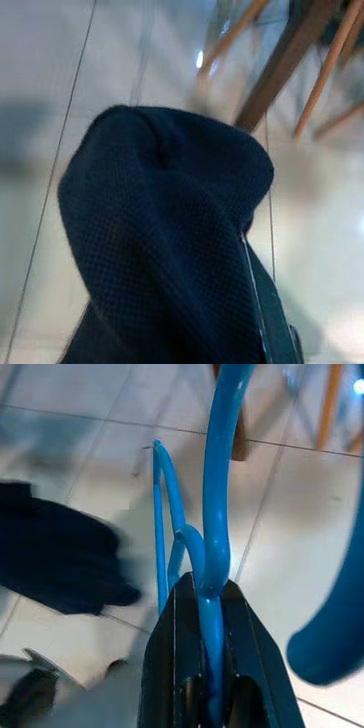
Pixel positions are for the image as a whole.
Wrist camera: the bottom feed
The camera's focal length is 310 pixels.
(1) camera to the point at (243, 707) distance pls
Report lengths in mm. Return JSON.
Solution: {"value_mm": 67}
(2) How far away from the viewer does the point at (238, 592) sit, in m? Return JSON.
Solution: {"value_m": 0.085}
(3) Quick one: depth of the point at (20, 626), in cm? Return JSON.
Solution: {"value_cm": 85.4}
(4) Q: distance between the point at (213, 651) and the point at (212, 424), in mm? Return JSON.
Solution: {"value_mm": 55}
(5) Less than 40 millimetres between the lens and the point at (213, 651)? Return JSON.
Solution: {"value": false}
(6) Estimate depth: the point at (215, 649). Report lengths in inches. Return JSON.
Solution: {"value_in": 2.8}
